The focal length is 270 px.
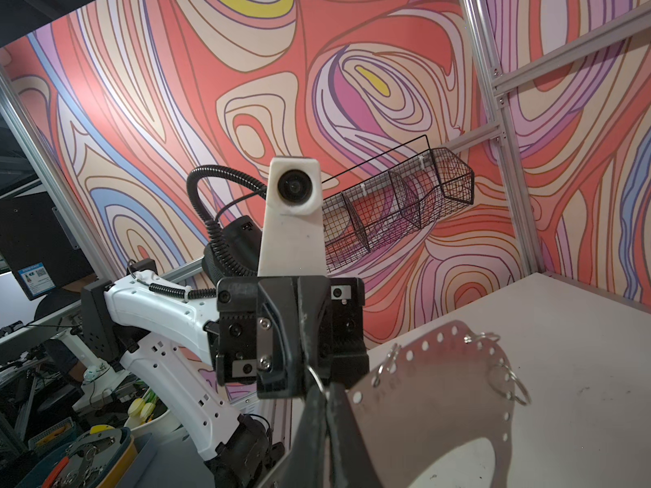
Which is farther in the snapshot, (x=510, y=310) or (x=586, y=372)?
(x=510, y=310)

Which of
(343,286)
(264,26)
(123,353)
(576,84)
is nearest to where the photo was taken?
(343,286)

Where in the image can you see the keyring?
(394, 355)

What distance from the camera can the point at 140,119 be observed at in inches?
24.70

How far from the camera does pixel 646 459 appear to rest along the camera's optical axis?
1.085ft

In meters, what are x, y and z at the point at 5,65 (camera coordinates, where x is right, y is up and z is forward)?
(-0.703, 0.368, 0.588)

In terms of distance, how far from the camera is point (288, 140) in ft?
2.175

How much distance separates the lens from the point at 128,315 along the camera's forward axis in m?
0.348

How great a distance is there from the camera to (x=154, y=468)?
636 millimetres

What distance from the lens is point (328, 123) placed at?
2.176 ft

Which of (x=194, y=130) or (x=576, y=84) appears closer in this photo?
(x=576, y=84)

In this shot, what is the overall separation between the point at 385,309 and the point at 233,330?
643 millimetres

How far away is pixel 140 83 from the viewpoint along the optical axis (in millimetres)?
615

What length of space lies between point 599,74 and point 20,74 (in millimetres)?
1156

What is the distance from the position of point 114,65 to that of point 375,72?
1.951 feet

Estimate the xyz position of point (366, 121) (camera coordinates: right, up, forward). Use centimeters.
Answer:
(10.0, 28.1, 67.0)

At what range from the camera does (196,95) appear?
629 mm

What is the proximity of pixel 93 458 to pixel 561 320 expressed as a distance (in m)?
1.065
